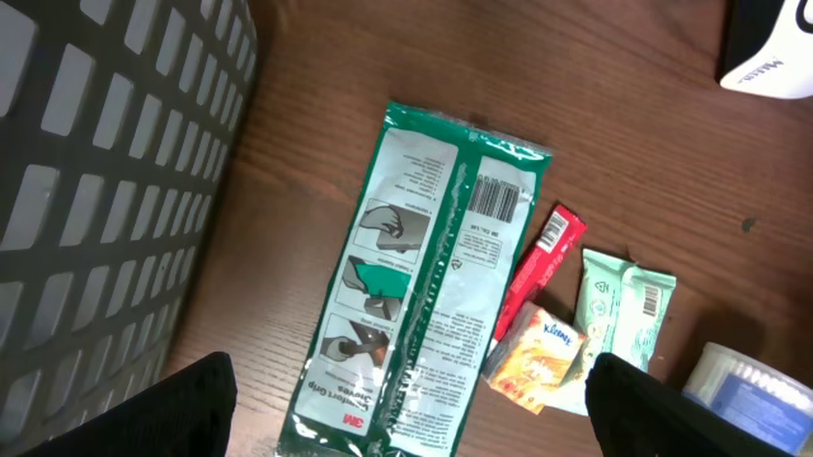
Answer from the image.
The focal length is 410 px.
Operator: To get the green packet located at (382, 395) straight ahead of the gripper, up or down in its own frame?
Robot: Down
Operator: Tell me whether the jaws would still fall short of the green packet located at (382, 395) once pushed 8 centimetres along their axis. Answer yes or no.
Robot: Yes
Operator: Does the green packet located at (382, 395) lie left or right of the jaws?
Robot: Left
